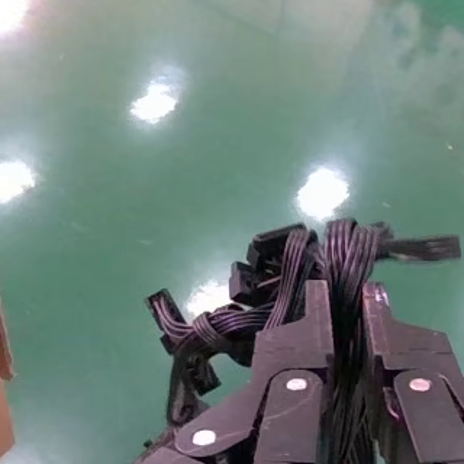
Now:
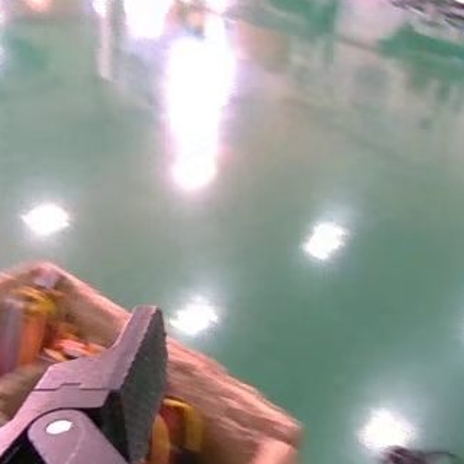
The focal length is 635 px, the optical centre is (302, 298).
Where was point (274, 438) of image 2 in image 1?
out of view
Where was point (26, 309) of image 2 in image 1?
out of view
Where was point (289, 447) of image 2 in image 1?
out of view
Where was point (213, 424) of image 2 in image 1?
out of view
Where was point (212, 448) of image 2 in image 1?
out of view
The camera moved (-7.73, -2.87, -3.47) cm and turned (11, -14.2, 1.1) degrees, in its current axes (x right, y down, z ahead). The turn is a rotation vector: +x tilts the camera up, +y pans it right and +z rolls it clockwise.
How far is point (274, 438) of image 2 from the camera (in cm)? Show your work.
Match in image 1: out of view, so can't triangulate
Estimated depth ≈ 40.4 cm
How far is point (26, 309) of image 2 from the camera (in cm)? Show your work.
Match in image 1: out of view, so can't triangulate
Estimated depth ≈ 44.8 cm
